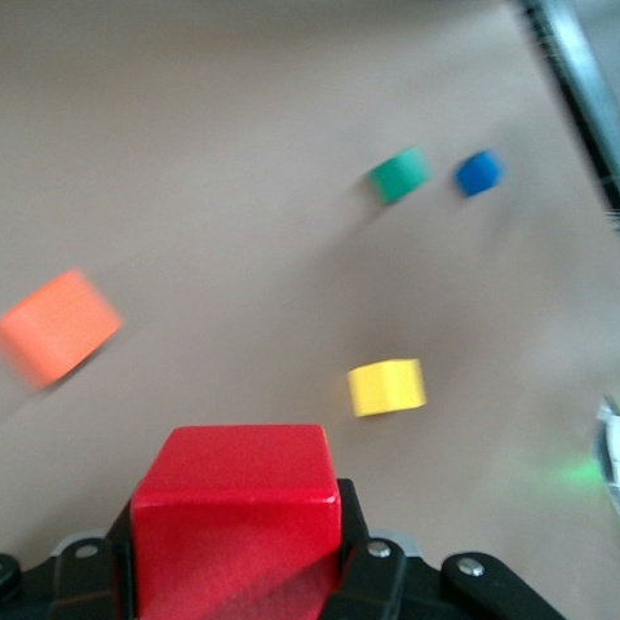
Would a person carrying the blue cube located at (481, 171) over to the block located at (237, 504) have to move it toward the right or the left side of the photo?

left

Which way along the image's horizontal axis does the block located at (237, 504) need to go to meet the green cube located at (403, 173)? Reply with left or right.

right

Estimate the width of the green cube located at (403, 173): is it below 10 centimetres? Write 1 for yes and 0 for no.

1

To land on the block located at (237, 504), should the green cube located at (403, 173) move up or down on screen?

down

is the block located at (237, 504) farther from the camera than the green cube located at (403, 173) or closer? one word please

closer

